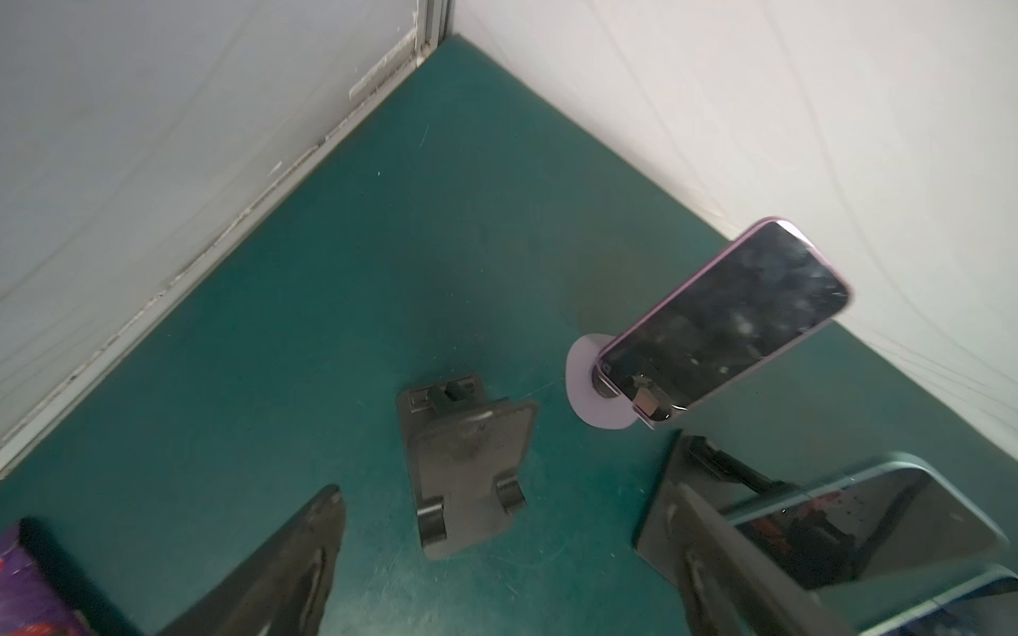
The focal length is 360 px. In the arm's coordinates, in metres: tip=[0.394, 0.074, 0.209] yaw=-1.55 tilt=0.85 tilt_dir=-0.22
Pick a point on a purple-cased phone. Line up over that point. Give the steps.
Purple-cased phone: at (727, 319)
Where the gripper would land: (445, 478)
Error right in the picture: about 0.174 m
Error up in the picture: about 0.086 m
Picture right, in the arm's axes = (cos(yaw), sin(yaw)) = (cos(-1.55), sin(-1.55)) = (0.021, -1.000)
Picture up, in the arm's axes = (-sin(yaw), cos(yaw)) = (1.000, 0.021)
Move = error right * picture right + error up * picture up = 0.174 * (0.021, -1.000) + 0.086 * (1.000, 0.021) = (0.090, -0.172) m
New position = tip + move = (0.394, 0.074) + (0.090, -0.172) = (0.484, -0.098) m
Distance to move = sqrt(0.090^2 + (-0.172)^2) = 0.194 m
Already lined up (within 0.02 m)? 0.194 >= 0.02, so no
